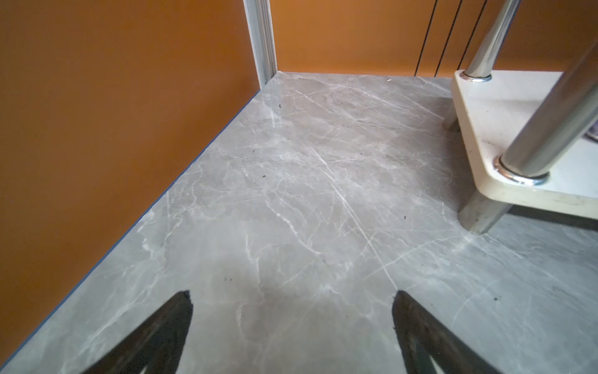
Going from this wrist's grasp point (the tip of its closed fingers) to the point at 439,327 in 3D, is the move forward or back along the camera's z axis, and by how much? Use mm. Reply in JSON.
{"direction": "back", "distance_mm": 24}

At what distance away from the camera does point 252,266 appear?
0.630 feet

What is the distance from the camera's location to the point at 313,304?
16.6 cm

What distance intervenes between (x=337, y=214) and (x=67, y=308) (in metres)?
0.259

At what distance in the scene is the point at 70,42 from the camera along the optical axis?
0.641 ft

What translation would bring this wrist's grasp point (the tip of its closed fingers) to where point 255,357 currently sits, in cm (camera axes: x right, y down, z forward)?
(-2.4, 6.4, 5.4)

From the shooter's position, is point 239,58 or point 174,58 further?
point 239,58

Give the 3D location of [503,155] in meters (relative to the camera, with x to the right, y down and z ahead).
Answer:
(0.152, -0.019, 0.150)

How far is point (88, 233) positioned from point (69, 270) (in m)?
0.036

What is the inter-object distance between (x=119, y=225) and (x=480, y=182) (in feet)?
1.200

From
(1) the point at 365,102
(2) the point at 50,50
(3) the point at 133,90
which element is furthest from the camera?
(1) the point at 365,102

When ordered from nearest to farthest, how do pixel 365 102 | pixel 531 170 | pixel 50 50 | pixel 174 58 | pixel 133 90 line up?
pixel 531 170, pixel 50 50, pixel 133 90, pixel 174 58, pixel 365 102

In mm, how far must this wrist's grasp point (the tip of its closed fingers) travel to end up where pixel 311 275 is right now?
92

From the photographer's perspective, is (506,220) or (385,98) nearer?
(506,220)

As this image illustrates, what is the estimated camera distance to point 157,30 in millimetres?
268

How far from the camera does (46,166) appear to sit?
0.193 metres

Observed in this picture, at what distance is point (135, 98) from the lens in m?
0.257

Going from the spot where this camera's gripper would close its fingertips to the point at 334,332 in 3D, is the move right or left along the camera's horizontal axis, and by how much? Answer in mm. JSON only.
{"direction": "right", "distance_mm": 32}

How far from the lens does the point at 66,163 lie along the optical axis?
206 mm

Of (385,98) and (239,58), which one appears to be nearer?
(385,98)

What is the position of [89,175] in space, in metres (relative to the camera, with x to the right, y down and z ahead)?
(-0.217, -0.008, 0.224)

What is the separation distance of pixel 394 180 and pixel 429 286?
4.37 inches

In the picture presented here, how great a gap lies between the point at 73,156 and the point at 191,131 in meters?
0.150

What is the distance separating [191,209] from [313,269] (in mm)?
155

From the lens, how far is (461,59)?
1.338ft

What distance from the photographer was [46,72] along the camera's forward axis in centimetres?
18.4

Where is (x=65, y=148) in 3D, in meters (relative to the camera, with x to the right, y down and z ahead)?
(-0.220, -0.031, 0.203)
